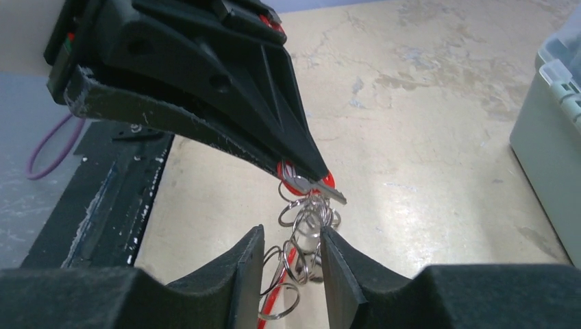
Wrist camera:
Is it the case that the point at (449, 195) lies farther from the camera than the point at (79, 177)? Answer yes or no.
no
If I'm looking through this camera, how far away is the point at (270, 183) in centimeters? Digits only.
33
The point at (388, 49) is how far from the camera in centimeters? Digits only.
49
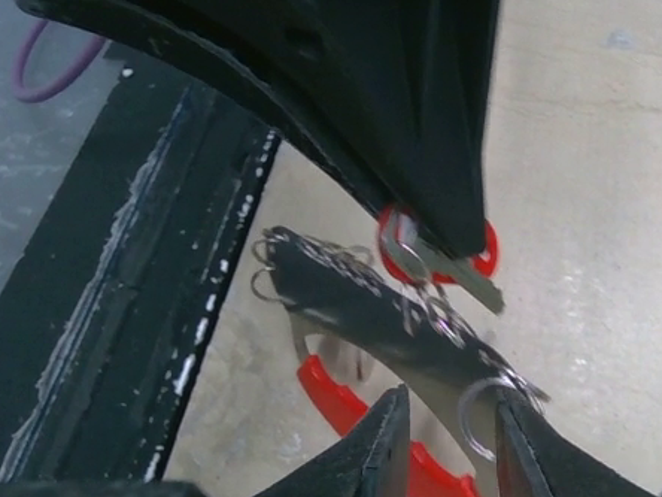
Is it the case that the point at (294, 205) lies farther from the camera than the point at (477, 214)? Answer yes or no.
yes
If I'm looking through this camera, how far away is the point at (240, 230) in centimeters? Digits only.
35
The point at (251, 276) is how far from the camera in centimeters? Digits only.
33
